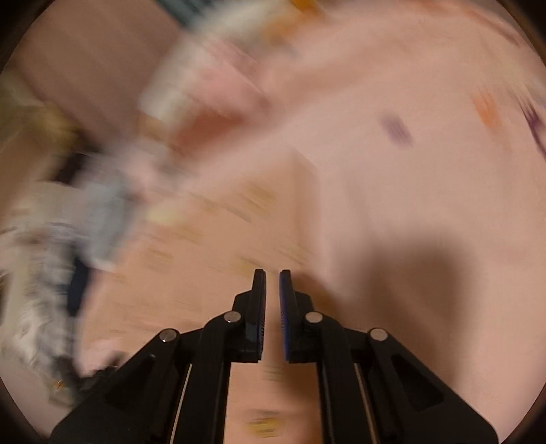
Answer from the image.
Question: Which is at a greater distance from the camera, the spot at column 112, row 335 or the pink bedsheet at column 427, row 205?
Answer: The spot at column 112, row 335.

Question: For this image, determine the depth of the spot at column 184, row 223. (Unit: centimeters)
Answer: 25.1 cm.

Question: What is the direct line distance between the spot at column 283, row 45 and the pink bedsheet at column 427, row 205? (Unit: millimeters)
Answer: 316 mm.

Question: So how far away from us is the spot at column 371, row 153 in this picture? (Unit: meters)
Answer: 0.147 m.

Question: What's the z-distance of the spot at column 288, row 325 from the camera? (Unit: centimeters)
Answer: 7.3 cm.

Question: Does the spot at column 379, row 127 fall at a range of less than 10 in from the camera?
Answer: Yes.

